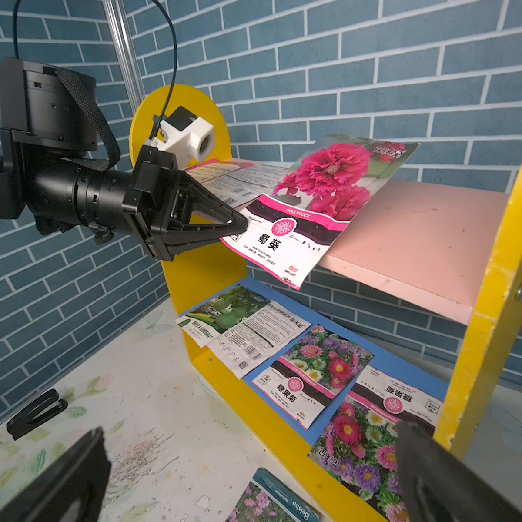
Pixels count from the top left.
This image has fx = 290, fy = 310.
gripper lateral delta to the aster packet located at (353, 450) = right 13.7 centimeters
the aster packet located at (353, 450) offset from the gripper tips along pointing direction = 17.6 centimeters
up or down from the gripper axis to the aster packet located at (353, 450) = down
